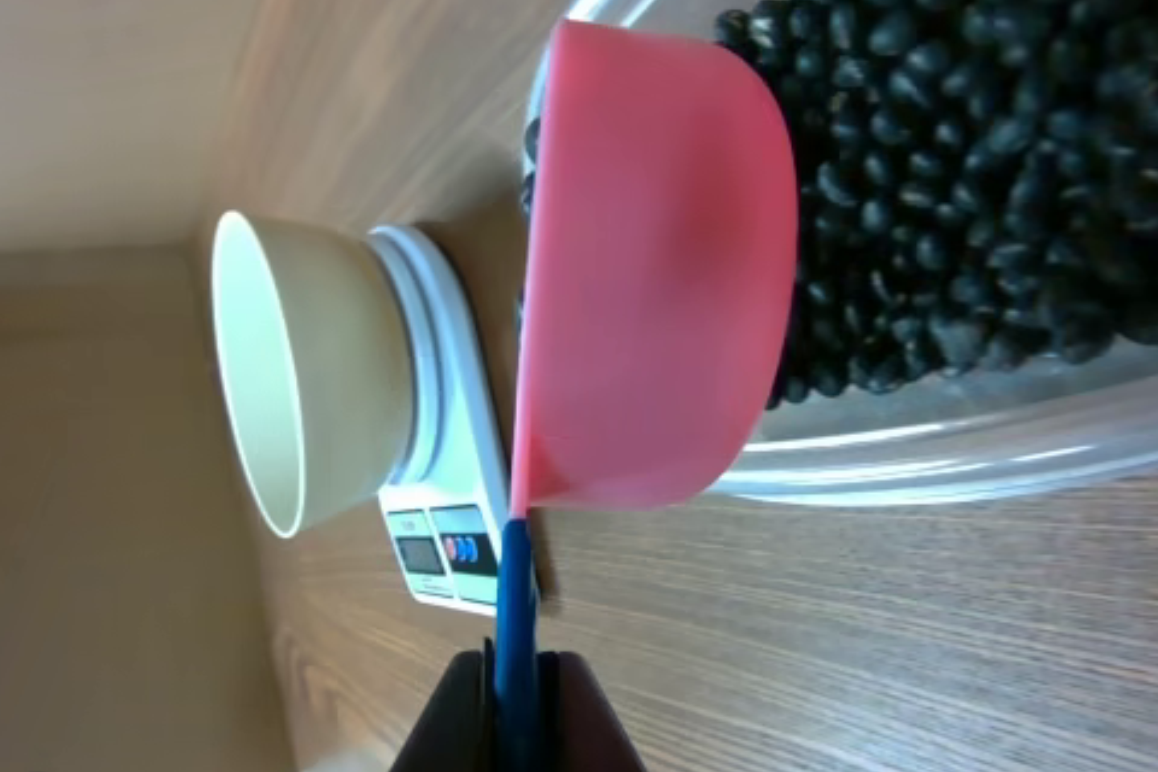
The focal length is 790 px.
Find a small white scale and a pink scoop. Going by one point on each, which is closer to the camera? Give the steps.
Small white scale: pixel (442, 493), depth ~ 41.9 cm
Pink scoop: pixel (667, 186), depth ~ 10.1 cm
Compare the depths: 10.1 < 41.9
Answer: pink scoop
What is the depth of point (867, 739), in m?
0.234
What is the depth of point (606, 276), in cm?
10.0
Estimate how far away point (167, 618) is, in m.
1.060
